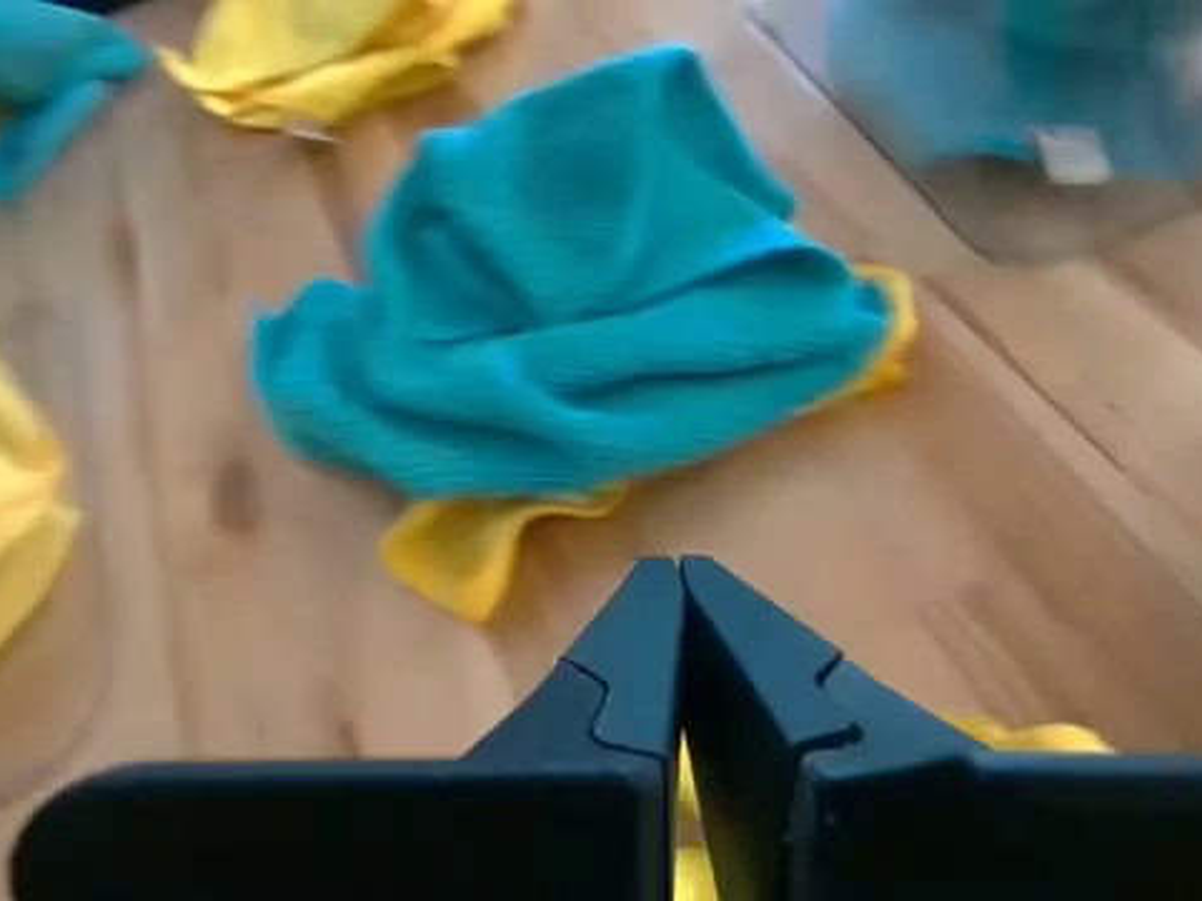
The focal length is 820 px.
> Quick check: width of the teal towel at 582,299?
around 0.183 meters
